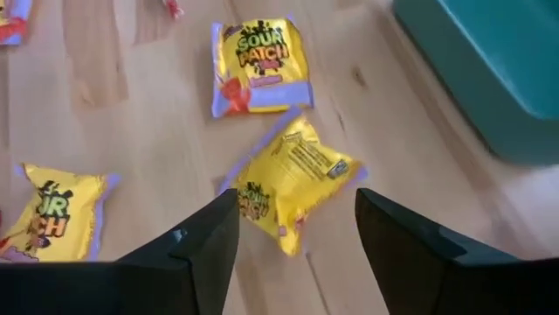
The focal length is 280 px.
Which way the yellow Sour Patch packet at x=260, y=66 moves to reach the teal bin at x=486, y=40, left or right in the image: right.
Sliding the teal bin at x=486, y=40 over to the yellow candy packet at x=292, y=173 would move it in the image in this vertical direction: down.
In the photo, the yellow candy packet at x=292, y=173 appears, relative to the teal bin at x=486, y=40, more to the left.
